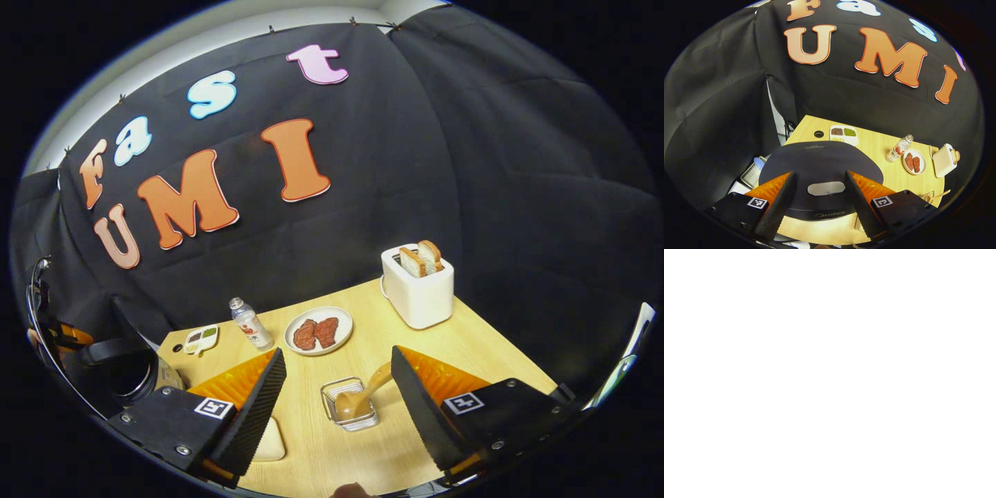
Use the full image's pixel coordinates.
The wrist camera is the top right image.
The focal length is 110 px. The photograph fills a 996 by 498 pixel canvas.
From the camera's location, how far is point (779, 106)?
96.1cm

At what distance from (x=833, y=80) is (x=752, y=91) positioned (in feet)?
1.915

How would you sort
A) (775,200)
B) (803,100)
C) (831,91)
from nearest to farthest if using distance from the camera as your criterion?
1. (775,200)
2. (831,91)
3. (803,100)

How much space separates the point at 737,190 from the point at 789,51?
1318mm

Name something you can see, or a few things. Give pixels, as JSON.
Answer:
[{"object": "rice cooker", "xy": [819, 162]}]

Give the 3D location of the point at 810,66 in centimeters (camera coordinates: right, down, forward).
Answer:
(-10.8, -39.4, 57.5)

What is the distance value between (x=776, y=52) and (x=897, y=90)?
32.13 inches

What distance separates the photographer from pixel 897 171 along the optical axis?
47.0cm

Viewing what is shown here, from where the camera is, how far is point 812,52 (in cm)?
49.8

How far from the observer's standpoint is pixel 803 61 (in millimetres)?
552

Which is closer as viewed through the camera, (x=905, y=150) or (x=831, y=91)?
(x=905, y=150)

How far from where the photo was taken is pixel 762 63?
0.602m

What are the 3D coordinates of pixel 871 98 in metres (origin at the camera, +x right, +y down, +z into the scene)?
(0.250, -0.174, 0.608)

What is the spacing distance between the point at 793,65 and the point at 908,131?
93.1 cm

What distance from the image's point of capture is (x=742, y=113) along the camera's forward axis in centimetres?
59.9

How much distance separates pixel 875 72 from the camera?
1.582 feet

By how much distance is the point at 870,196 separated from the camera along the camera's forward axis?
0.090m

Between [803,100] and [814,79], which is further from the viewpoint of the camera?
[803,100]
